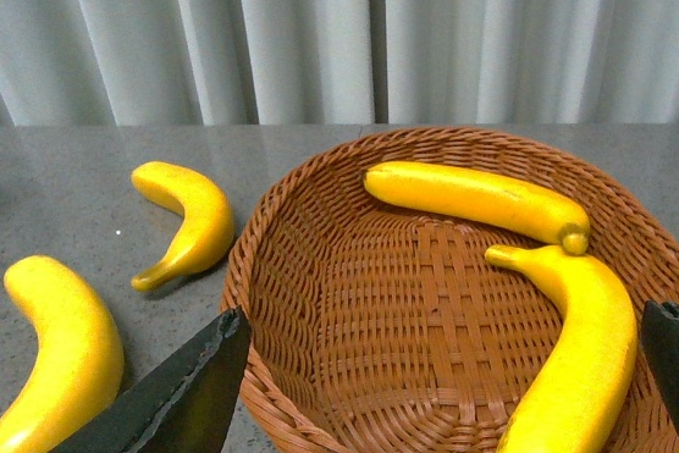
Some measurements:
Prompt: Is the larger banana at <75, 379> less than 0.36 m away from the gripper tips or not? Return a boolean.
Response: true

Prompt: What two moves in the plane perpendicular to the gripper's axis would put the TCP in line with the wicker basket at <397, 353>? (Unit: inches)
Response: left by 0.2 in, down by 5.7 in

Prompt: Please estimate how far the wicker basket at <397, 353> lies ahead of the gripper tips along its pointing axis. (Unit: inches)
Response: about 5.0 in

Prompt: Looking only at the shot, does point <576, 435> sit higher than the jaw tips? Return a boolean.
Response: false

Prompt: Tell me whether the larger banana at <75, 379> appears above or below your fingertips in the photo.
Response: below

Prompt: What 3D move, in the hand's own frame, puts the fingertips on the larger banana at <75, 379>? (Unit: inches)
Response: left by 6.3 in, down by 4.6 in, forward by 3.3 in

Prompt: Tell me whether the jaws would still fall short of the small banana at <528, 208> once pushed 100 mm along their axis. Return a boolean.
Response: true

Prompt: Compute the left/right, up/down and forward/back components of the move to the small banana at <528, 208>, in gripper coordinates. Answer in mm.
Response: right by 89 mm, down by 105 mm, forward by 226 mm

